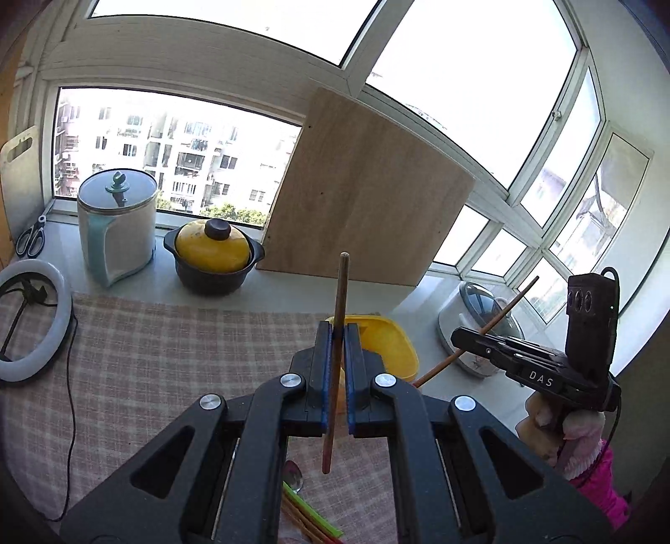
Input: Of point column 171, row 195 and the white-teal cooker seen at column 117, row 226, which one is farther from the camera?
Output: I'd go with point column 171, row 195.
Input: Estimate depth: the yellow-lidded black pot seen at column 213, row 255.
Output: Roughly 41.0 cm from the viewpoint.
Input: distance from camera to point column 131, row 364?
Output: Its depth is about 26.9 cm.
